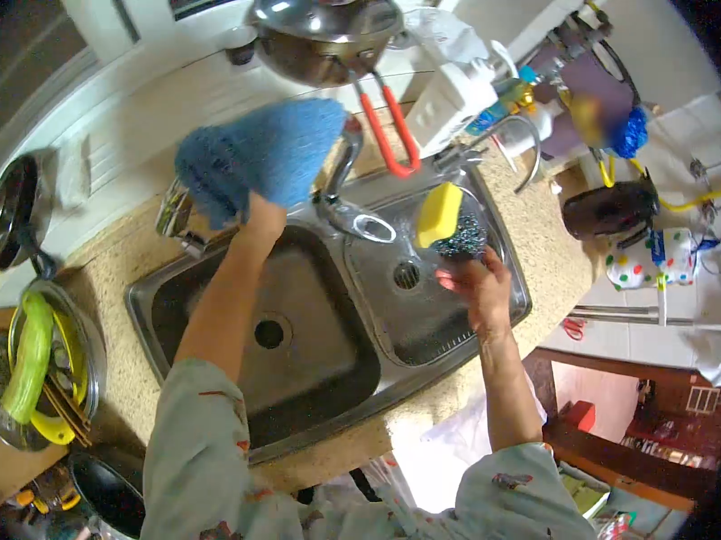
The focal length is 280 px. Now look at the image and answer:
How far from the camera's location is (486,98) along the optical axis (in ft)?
1.05

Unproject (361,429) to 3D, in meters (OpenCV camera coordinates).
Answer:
(0.007, 0.302, 0.467)

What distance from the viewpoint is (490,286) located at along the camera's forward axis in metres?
0.34

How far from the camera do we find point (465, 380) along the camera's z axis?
493 mm

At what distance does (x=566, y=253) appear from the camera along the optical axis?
0.58 m

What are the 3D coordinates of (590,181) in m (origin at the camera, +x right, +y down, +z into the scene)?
(0.704, -0.265, 0.593)

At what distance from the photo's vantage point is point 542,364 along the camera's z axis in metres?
1.41

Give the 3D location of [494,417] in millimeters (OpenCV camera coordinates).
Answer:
(196, 209, 324)

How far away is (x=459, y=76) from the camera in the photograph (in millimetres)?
294

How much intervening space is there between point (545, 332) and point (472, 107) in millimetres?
522

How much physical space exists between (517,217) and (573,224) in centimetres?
23.5

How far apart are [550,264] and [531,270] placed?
0.08 m

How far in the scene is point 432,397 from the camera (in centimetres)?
48.0

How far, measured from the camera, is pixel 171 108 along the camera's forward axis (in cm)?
29.2

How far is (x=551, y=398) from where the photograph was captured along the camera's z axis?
141.0cm
